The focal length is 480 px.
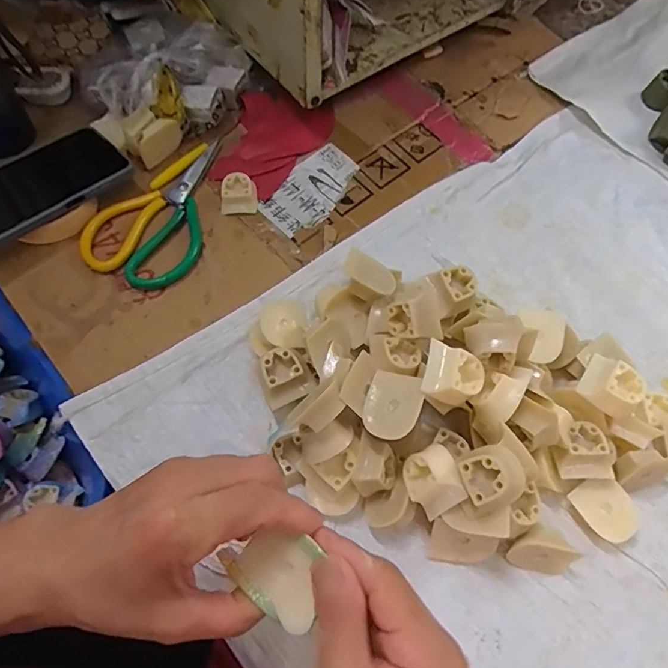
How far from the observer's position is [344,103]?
56.7 centimetres

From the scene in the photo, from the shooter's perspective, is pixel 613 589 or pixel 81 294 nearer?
pixel 613 589

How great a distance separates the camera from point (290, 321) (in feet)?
1.372

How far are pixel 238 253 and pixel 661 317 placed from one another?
0.416 metres

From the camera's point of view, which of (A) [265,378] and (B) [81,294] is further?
(B) [81,294]

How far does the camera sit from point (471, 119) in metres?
0.580

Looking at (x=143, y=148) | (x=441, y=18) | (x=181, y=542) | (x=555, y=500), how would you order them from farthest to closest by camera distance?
1. (x=441, y=18)
2. (x=143, y=148)
3. (x=555, y=500)
4. (x=181, y=542)

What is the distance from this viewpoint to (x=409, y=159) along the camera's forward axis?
1.776ft

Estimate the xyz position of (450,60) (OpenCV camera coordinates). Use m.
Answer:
(0.146, -0.342, 0.612)

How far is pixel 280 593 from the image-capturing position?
0.763ft

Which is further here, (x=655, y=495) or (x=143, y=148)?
(x=143, y=148)

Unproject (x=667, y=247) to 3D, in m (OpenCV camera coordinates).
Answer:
(0.354, -0.091, 0.506)

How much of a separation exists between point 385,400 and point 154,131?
1.236ft

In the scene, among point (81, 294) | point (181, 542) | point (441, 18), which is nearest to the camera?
point (181, 542)

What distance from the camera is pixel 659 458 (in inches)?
14.64

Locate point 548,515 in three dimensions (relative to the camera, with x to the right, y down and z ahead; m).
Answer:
(0.177, 0.150, 0.388)

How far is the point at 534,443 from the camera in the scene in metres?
0.353

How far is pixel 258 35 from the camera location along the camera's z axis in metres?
0.536

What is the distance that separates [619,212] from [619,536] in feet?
1.119

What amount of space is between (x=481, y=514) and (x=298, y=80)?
1.468 ft

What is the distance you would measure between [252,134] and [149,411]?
32.1cm

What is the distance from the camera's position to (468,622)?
349 millimetres

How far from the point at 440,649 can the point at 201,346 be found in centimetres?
30.8
